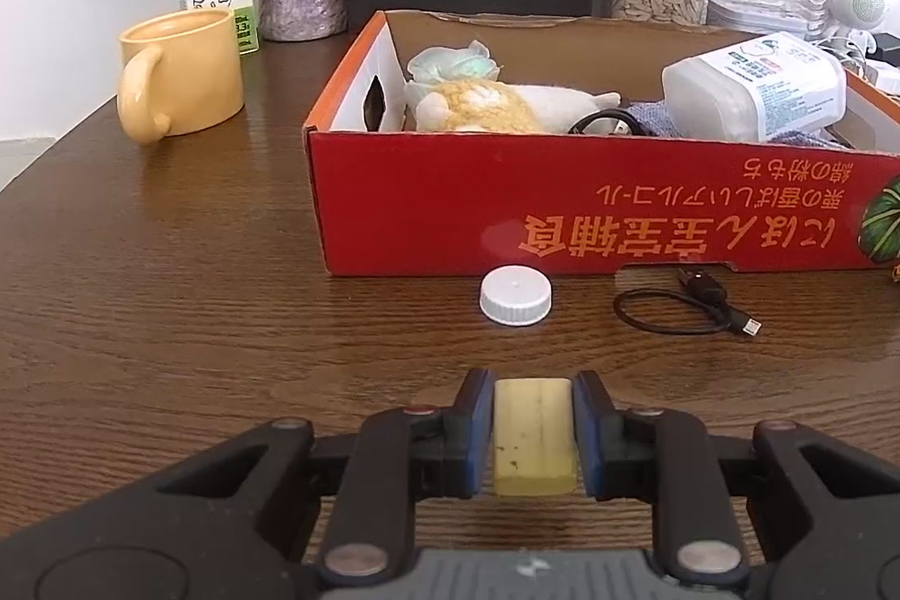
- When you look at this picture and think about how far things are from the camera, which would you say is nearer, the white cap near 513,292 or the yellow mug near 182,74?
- The white cap
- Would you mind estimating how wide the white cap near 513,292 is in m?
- About 0.029 m
